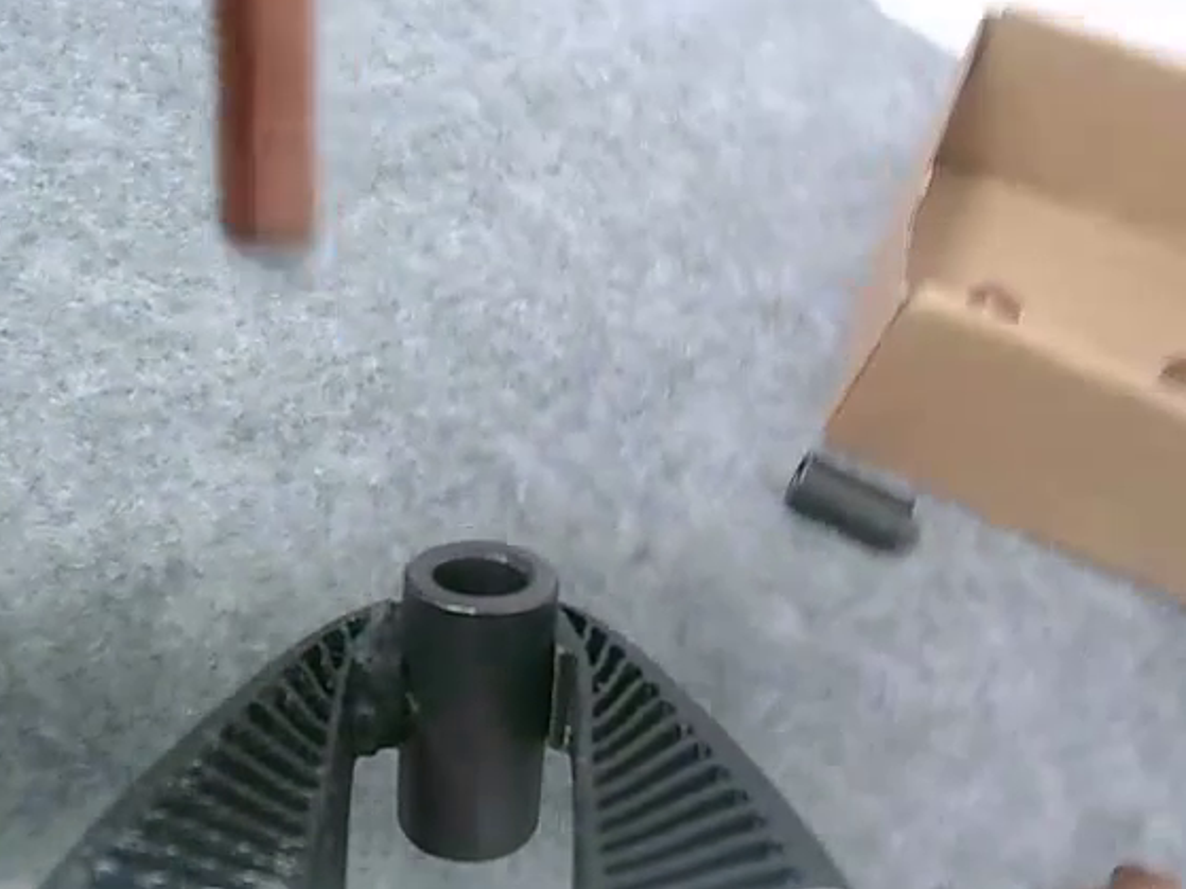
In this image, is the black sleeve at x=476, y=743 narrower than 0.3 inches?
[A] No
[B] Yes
A

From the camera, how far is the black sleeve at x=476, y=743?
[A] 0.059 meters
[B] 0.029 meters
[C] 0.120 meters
C

